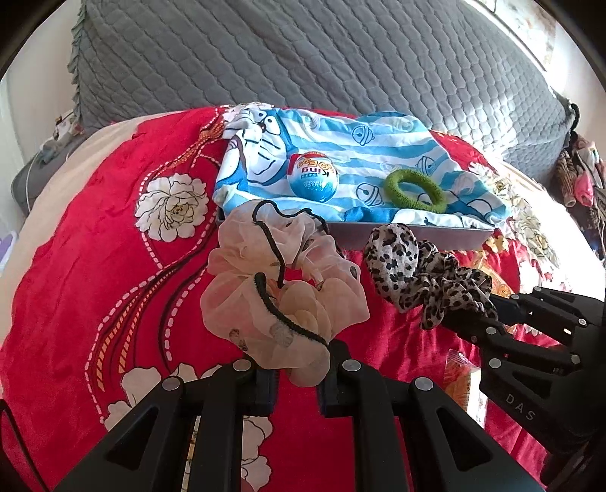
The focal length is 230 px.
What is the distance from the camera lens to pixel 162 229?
0.673 feet

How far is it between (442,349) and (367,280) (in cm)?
8.8

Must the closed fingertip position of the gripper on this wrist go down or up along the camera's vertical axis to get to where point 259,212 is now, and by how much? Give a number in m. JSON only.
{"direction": "up", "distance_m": 0.058}

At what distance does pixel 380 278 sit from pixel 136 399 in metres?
0.18

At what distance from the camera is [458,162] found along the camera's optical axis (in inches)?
14.06

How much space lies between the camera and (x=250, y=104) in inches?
15.13

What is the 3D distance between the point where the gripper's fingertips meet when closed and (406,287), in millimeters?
72

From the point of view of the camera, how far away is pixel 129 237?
0.18 metres

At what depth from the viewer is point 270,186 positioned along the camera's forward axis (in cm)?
24.9

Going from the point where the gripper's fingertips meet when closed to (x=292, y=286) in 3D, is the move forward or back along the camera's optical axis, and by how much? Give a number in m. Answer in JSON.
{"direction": "back", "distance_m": 0.039}

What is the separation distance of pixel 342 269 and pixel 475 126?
81.7 centimetres

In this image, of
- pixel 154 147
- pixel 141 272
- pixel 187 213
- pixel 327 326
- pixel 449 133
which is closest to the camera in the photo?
pixel 327 326

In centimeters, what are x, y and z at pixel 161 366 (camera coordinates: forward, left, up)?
(13.0, 9.6, -7.5)

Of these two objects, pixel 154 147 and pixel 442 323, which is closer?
pixel 442 323

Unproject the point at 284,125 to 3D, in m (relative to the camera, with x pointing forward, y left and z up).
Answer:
(0.302, 0.022, 0.197)

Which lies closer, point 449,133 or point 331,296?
point 331,296

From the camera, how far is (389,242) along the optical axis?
14.8cm

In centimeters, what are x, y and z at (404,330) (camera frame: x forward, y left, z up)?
(16.6, -8.3, -5.6)

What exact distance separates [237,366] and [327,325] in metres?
0.04

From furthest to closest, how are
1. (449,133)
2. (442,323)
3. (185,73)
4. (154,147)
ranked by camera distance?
(449,133) > (185,73) > (154,147) > (442,323)

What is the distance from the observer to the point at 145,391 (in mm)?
115

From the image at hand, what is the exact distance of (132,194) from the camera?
0.20 meters

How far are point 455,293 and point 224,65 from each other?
0.59 m

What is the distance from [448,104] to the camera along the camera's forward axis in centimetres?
47.5

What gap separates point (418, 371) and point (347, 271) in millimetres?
105

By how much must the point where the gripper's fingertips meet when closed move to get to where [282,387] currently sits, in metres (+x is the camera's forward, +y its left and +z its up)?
(0.007, 0.011, -0.050)

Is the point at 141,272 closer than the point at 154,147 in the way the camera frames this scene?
Yes
